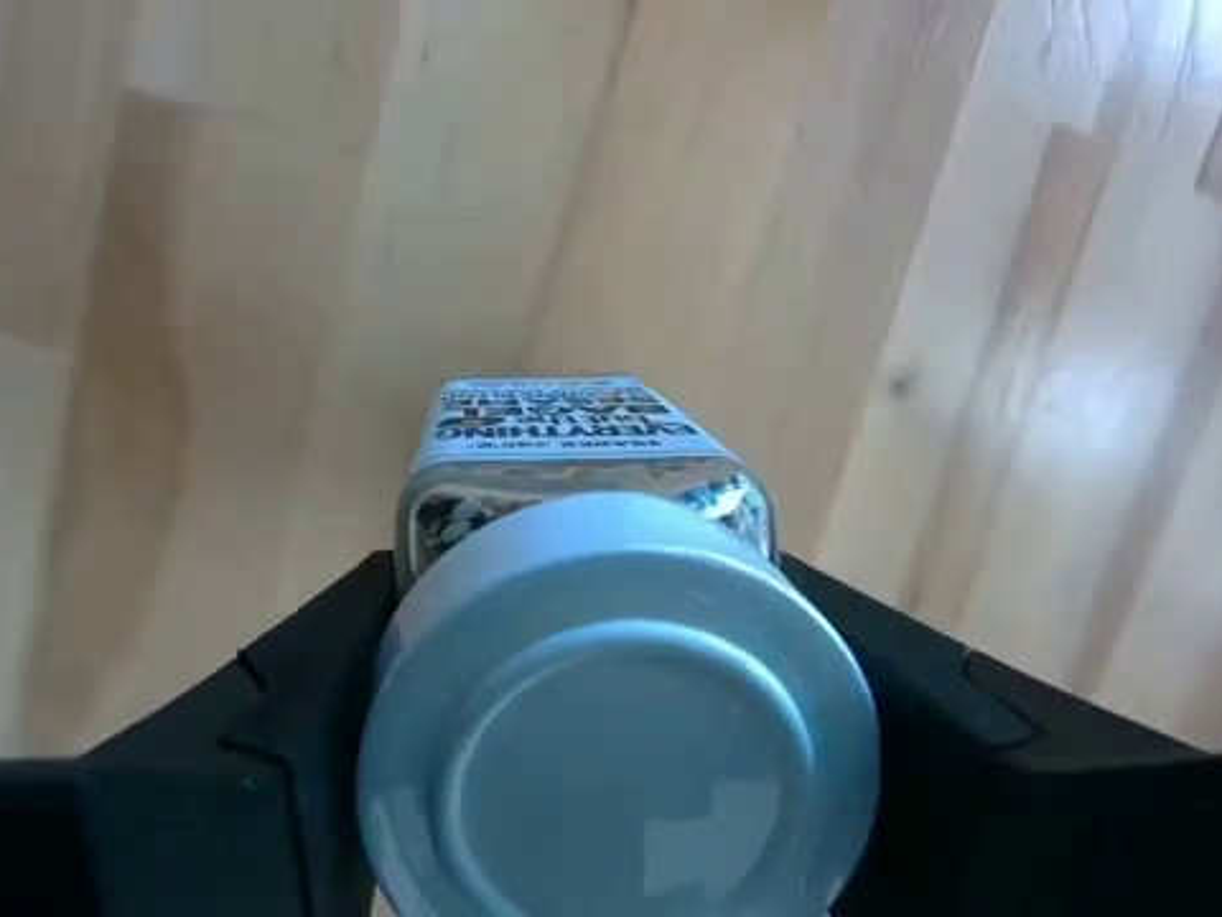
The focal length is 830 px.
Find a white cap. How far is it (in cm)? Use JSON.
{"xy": [619, 762], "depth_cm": 7.1}
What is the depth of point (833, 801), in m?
0.072
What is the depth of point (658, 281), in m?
0.183
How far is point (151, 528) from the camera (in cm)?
16.1
